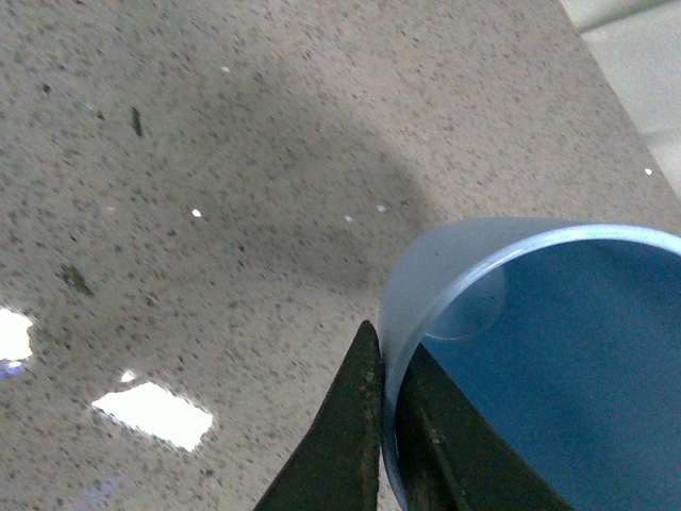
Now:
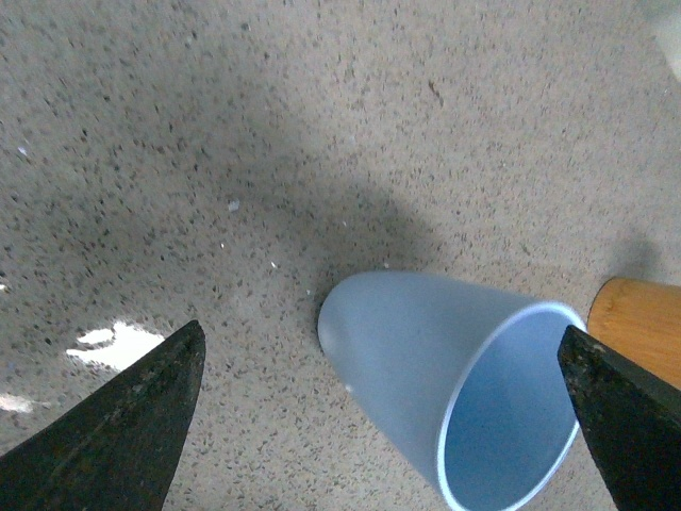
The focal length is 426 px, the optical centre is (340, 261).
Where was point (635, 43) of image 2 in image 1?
out of view
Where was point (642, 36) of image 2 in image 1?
out of view
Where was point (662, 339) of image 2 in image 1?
out of view
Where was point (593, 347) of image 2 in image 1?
on the gripper
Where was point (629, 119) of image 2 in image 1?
out of view
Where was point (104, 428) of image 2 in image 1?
on the gripper
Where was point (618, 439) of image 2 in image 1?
on the gripper
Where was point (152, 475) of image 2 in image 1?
on the gripper
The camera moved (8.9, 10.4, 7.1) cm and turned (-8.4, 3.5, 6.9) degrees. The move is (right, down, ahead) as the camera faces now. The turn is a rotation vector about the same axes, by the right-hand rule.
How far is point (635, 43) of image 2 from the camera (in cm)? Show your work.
In image 1: out of view, so can't triangulate
Depth by eye: about 34.9 cm
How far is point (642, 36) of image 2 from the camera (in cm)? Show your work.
In image 1: out of view, so can't triangulate
Depth by eye: about 35.3 cm
